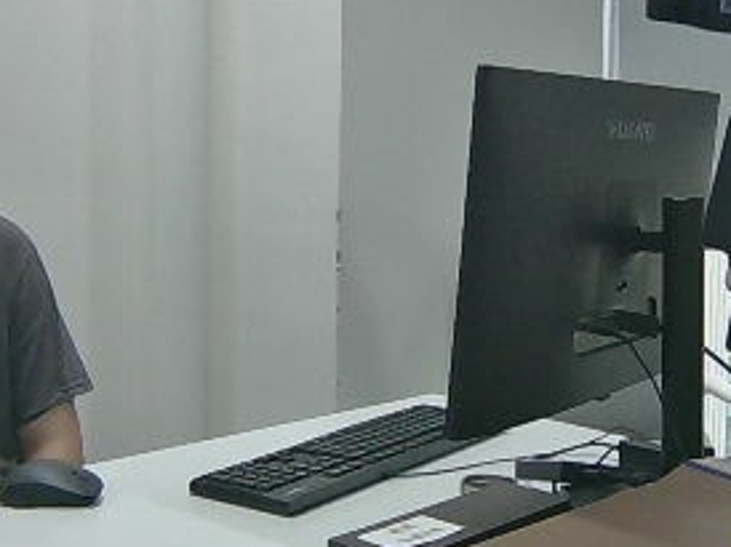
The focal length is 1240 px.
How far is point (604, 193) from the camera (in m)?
1.19
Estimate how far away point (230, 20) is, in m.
2.56
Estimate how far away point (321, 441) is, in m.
1.47
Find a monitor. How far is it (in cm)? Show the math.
Position in the image: (585, 185)
Edge pixels: (575, 406), (604, 82)
Size in pixels = sqrt((604 - 575)^2 + (406 - 82)^2) = 325 px
Physical size ≈ 31.2 cm
Depth = focal length * physical size / size in pixels = 1240 * 31.2 / 325 = 119.0 cm
